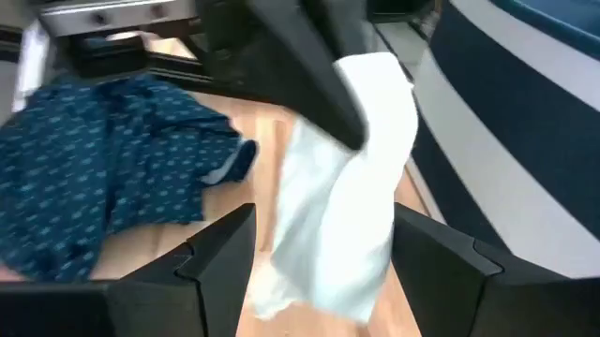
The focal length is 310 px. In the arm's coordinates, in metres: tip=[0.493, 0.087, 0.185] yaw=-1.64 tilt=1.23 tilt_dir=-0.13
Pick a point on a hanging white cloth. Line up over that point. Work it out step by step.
Hanging white cloth: pixel (361, 187)
Going straight down, the gripper lands at: (327, 219)
Error right in the picture ≈ 0.004 m
Error up in the picture ≈ -0.006 m, after correcting for the viewing angle (in raw pixels, the point is above the landing spot)
Picture right, in the arm's axes = (cos(yaw), sin(yaw)) = (cos(-1.64), sin(-1.64)) = (-0.069, -0.998)
Picture up, in the arm's axes = (-sin(yaw), cos(yaw)) = (0.998, -0.069)
Move = error right × picture right + error up × picture up = 0.004 × (-0.069, -0.998) + (-0.006) × (0.998, -0.069) = (-0.006, -0.004) m
New position = tip + move = (0.493, 0.087) + (-0.006, -0.004) = (0.487, 0.083) m
Length of the move = √((-0.006)² + (-0.004)²) = 0.007 m
Lined up already (within 0.02 m)? 0.007 < 0.02, so yes
